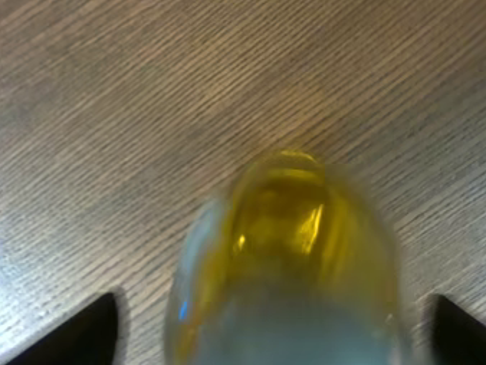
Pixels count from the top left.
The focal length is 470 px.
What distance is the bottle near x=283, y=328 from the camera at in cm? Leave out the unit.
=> 20.4
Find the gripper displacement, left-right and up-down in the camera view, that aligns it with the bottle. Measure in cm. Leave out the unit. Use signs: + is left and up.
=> -0.4, -8.7
